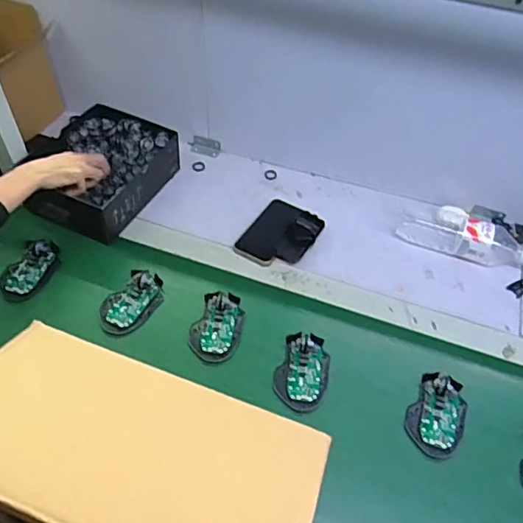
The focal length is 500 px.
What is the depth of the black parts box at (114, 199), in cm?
93.1
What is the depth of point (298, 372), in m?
0.71
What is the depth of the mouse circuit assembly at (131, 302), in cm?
78.8
